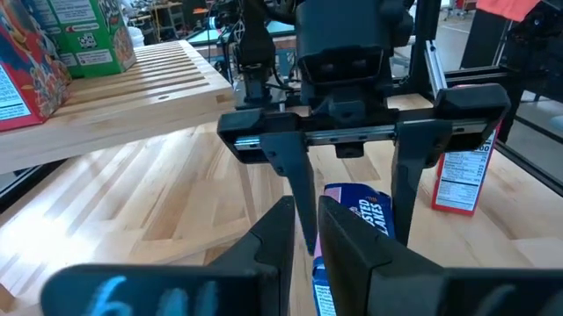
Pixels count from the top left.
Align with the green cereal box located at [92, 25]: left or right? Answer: left
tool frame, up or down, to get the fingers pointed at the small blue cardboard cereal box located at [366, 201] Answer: down
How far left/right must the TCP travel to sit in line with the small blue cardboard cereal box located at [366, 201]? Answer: 3.7cm to the right
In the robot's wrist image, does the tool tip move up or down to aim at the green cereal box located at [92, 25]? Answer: up
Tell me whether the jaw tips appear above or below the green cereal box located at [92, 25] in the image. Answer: below
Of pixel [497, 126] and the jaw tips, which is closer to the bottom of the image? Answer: the jaw tips
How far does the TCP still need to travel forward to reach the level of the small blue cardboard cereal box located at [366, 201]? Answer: 4.8cm
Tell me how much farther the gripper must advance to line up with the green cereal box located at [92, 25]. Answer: 24.0cm
